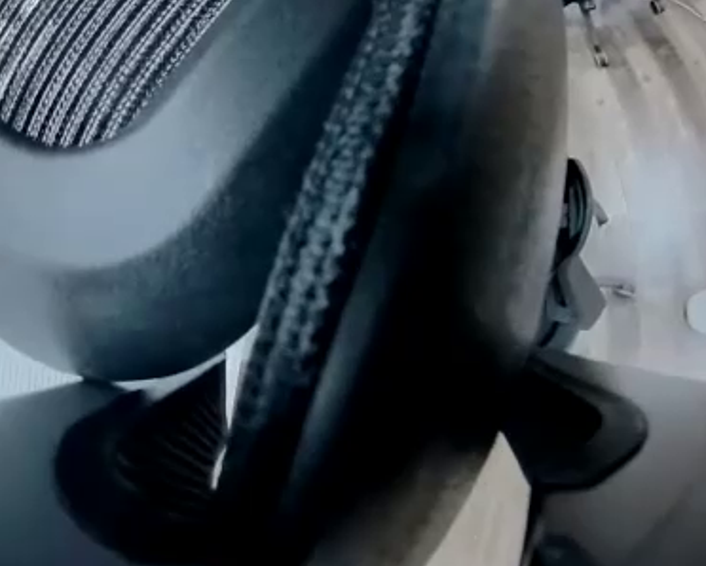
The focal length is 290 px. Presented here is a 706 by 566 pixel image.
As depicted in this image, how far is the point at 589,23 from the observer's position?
2.006ft

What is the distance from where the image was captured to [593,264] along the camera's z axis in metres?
0.717

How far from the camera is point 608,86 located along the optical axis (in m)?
0.637

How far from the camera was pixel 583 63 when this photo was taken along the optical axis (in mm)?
690

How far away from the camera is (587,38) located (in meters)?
0.639

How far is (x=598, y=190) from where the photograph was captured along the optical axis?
27.52 inches

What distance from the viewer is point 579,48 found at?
681 mm

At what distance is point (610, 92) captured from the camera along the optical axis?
0.636m

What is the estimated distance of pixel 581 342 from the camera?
722 mm
